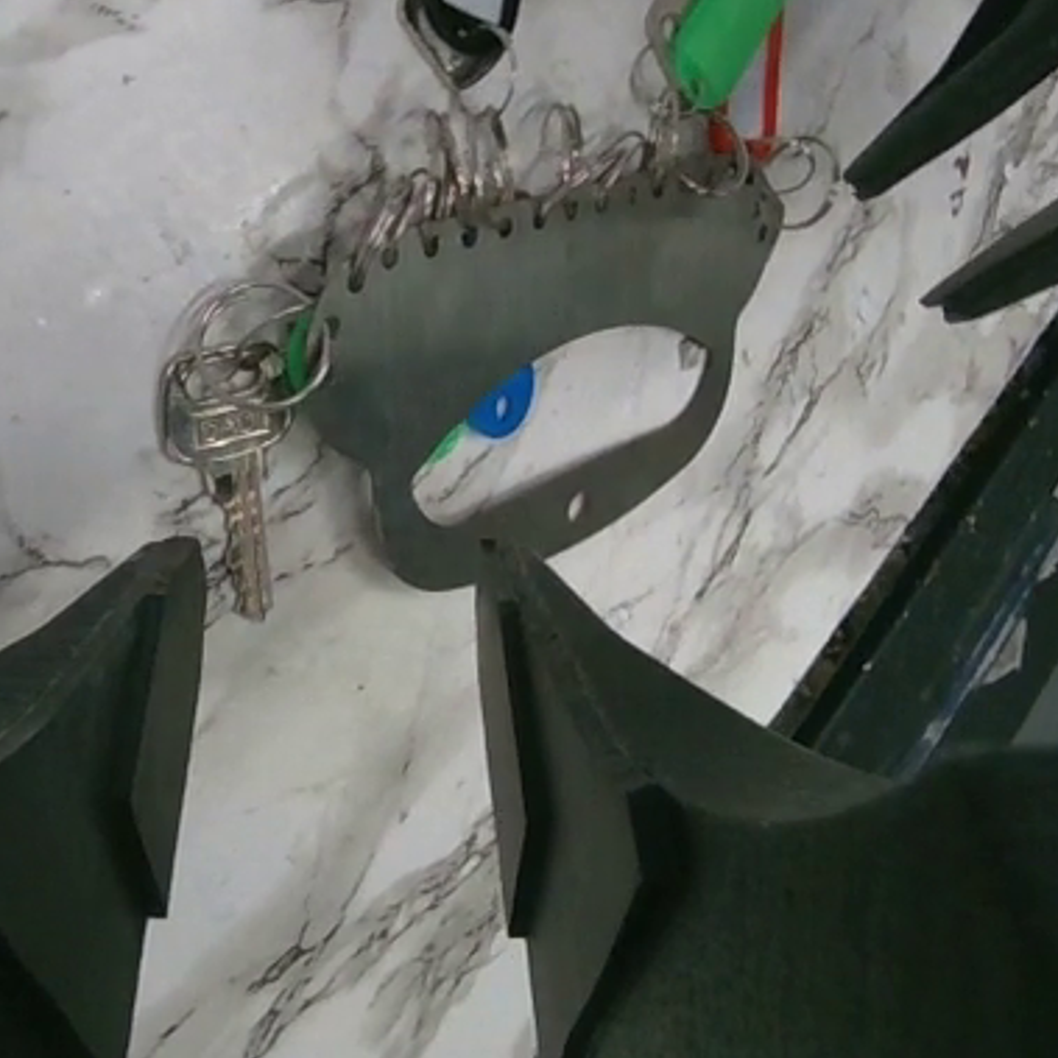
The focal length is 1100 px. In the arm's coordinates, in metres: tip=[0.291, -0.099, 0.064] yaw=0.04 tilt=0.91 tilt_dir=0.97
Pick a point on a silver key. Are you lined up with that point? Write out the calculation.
Silver key: pixel (227, 462)
Spot straight below the gripper: (161, 494)
Error right in the picture ≈ 0.013 m
Error up in the picture ≈ 0.004 m
Picture right, in the arm's axes = (cos(yaw), sin(yaw)) = (cos(0.04), sin(0.04)) = (0.999, 0.040)
Picture up, in the arm's axes = (-sin(yaw), cos(yaw)) = (-0.040, 0.999)
Move = error right * picture right + error up * picture up = 0.013 * (0.999, 0.040) + 0.004 * (-0.040, 0.999) = (0.013, 0.005) m
New position = tip + move = (0.291, -0.099) + (0.013, 0.005) = (0.304, -0.094) m
Length of the move = sqrt(0.013^2 + 0.005^2) = 0.014 m
Lined up (within 0.02 m)? 0.014 < 0.02, so yes
